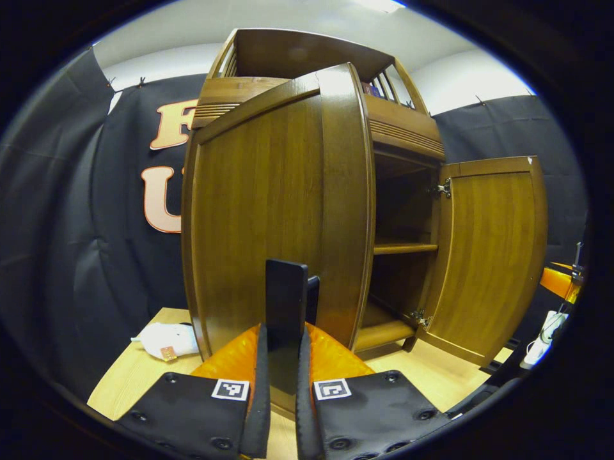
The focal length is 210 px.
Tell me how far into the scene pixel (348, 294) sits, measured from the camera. 0.137 metres.
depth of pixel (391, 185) 0.651 metres.
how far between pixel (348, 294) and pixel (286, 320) 0.049 metres.
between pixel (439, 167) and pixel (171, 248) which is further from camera Pixel (171, 248).
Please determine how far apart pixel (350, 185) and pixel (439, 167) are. 0.463 metres.
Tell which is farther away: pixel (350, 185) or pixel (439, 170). Pixel (439, 170).
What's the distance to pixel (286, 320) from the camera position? 0.111 metres.
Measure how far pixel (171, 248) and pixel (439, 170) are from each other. 1.050 metres.
